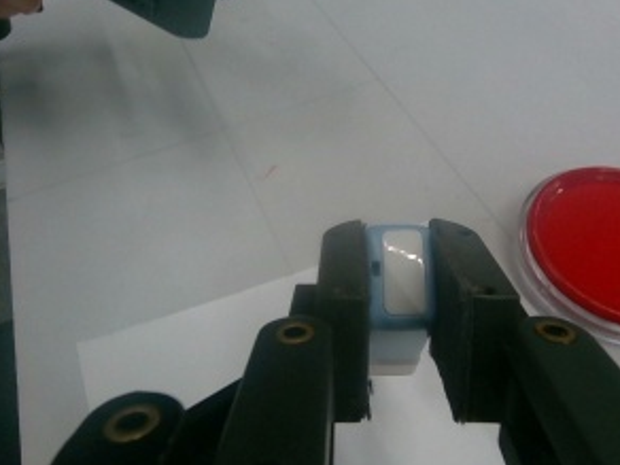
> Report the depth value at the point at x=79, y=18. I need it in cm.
31.9 centimetres
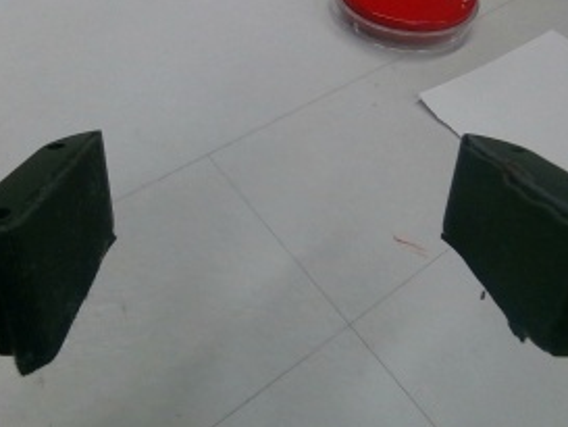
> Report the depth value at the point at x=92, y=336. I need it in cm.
14.7 centimetres
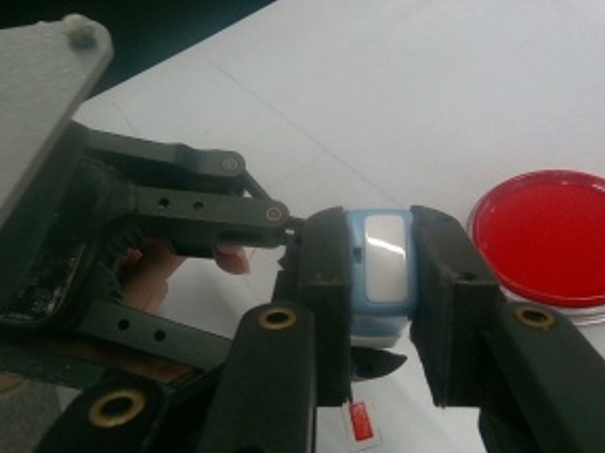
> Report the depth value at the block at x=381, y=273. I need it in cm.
9.3 centimetres
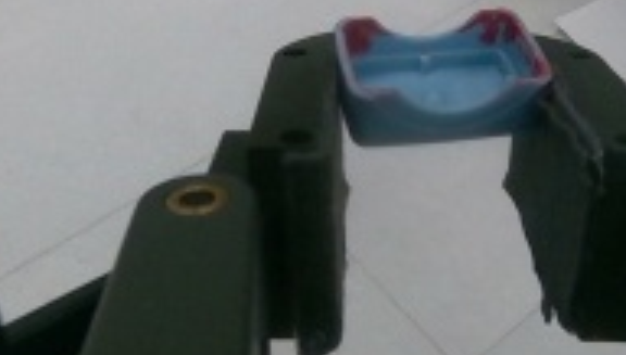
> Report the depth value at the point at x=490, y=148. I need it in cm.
19.7 centimetres
